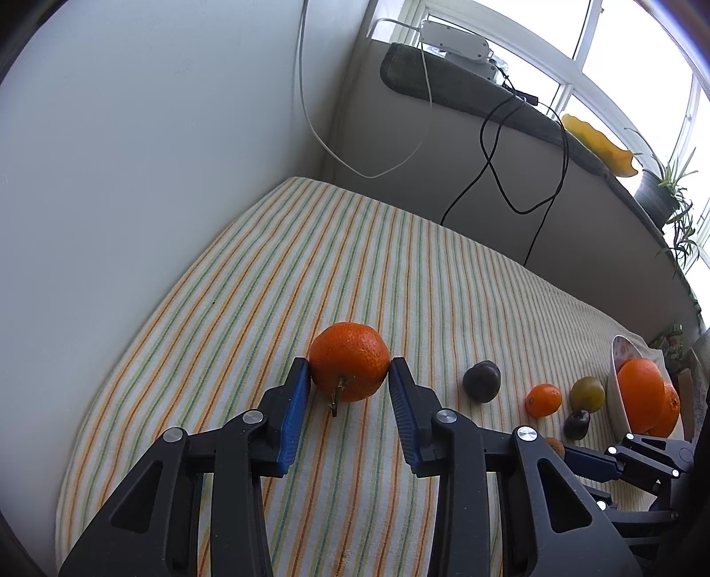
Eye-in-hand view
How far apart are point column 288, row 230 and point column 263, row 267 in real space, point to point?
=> 0.046 m
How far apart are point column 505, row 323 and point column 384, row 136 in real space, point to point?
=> 0.326 m
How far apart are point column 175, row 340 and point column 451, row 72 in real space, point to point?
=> 0.451 m
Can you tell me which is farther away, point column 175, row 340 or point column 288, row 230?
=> Point column 288, row 230
